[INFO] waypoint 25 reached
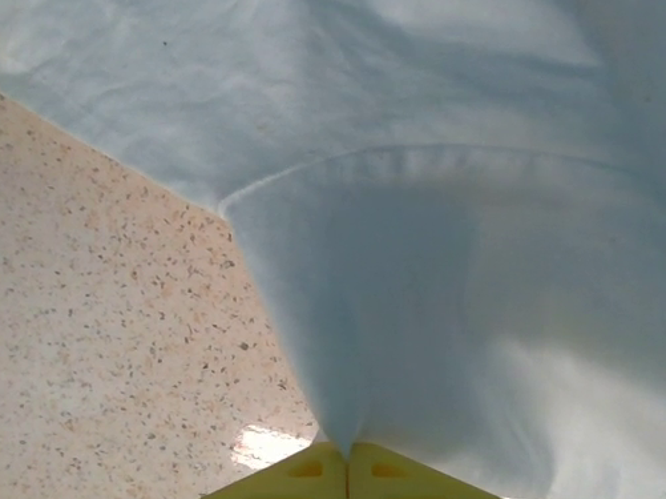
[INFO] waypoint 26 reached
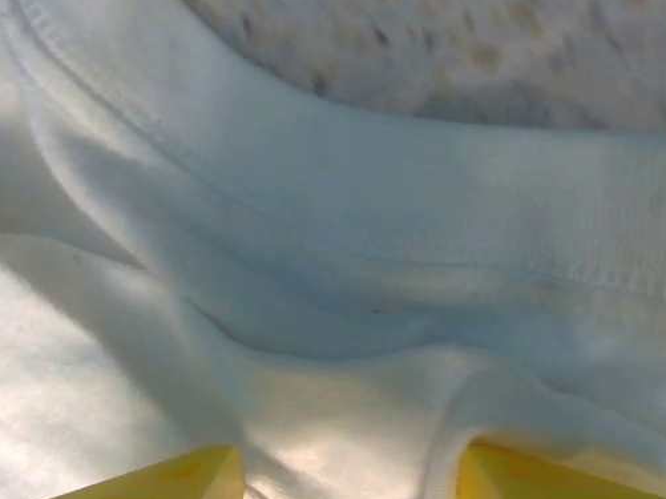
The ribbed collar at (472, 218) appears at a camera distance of 8.3 centimeters.
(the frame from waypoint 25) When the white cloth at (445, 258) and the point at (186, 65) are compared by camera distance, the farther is the point at (186, 65).
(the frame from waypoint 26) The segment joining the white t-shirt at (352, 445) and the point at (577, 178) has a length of 5.8 centimeters.
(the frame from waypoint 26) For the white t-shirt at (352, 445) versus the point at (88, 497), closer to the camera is the point at (88, 497).
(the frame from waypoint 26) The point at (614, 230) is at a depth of 8.0 centimeters.
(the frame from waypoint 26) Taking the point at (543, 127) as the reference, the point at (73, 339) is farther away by 2.1 centimeters.
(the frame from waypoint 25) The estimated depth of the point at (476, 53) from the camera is 18.1 centimeters.
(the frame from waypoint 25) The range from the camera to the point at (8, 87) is 27.7 centimeters.
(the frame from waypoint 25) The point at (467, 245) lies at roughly 17.9 centimeters from the camera.
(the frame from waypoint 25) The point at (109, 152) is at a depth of 25.0 centimeters.
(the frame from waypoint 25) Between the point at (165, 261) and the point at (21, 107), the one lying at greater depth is the point at (21, 107).
